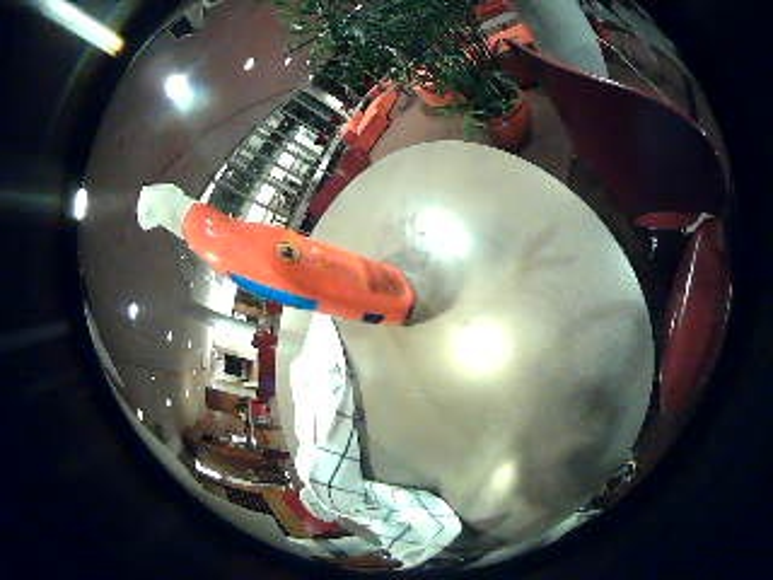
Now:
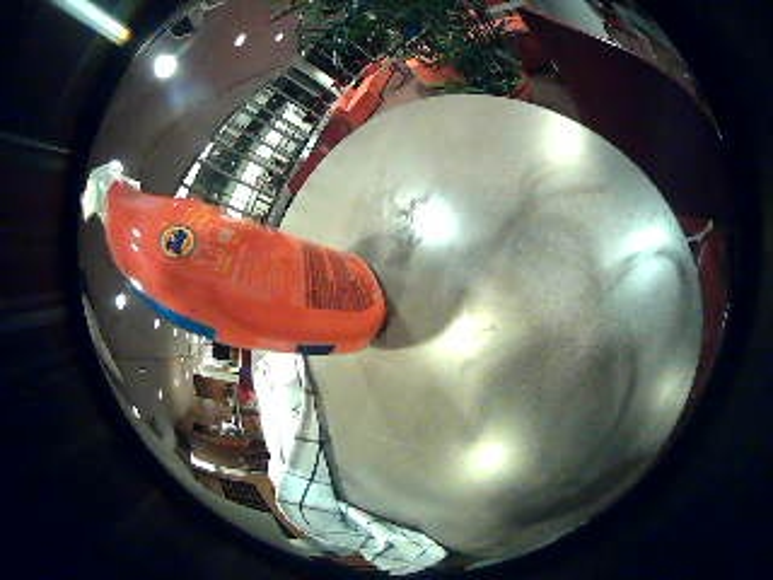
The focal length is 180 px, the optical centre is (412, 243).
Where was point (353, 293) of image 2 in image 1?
[393, 286]
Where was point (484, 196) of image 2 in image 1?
[474, 222]
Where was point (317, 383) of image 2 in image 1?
[354, 368]
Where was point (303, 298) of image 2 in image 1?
[368, 286]
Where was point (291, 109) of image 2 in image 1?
[302, 132]
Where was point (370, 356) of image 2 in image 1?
[401, 330]
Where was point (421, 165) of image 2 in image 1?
[433, 200]
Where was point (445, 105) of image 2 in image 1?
[448, 150]
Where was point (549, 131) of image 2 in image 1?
[517, 174]
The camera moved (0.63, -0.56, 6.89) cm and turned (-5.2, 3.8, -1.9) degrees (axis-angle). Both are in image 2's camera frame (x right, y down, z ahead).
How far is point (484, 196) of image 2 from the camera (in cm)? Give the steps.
Same point in image 1: (474, 222)
Lens distortion: small
Corrected for the turn = (474, 222) rotated by (5.2, -3.8, 1.9) degrees = (463, 208)
Disparity in x = 463 − 484 = -21 px
Pixels from centre = 463 − 412 = 51 px
Depth = (focal length × move right − pixels from centre × move ahead) / disparity = (180 × 0.63 − 51 × 6.89) / (-21) = (113.4 − 351.39) / (-21) = -237.99 / (-21) = 11.3 cm
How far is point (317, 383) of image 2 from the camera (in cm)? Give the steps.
Same point in image 1: (354, 368)
Lens distortion: too large to triangulate
Depth ≈ 15.1 cm
